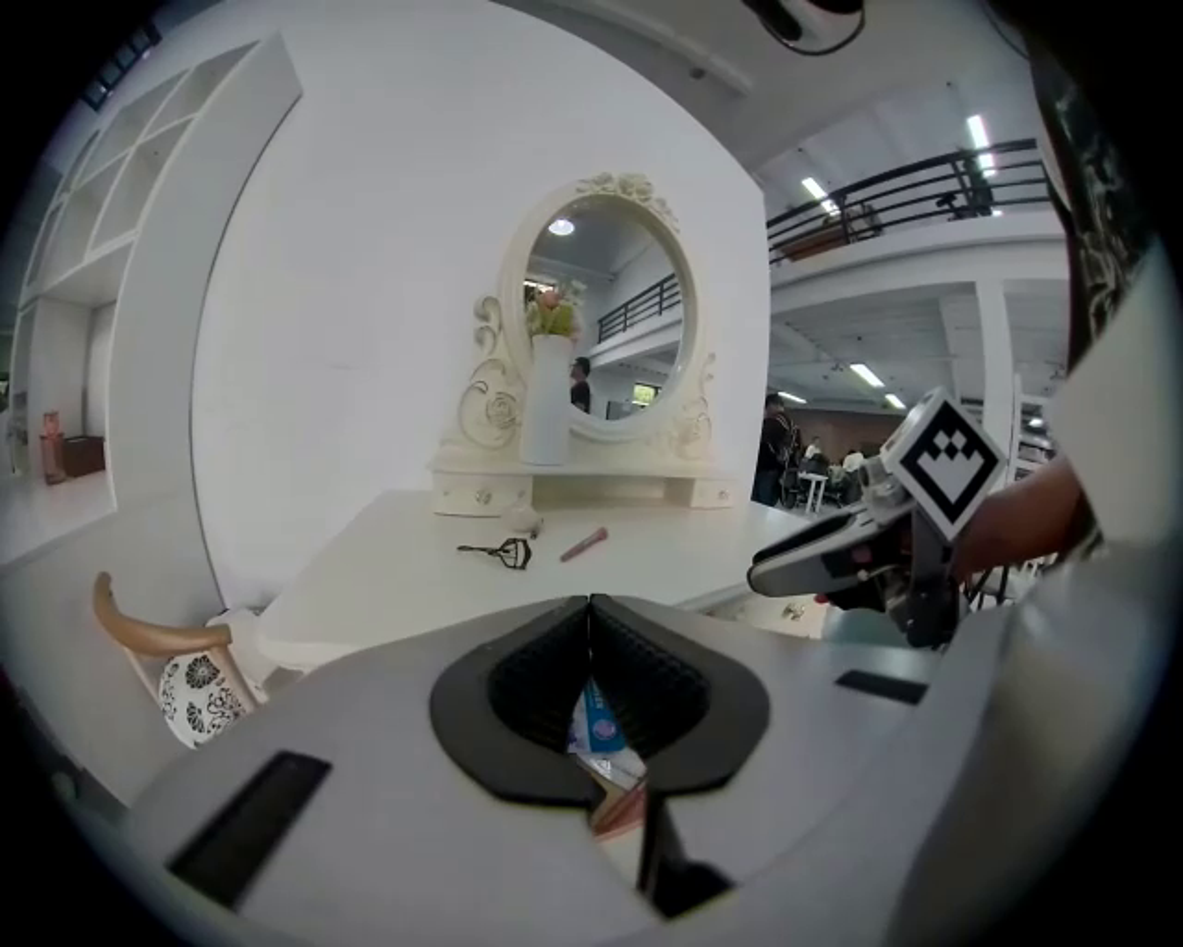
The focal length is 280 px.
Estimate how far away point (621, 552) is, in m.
0.393
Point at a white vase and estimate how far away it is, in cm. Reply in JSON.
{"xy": [544, 444], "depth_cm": 50.4}
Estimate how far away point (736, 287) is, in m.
0.747
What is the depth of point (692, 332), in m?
0.701
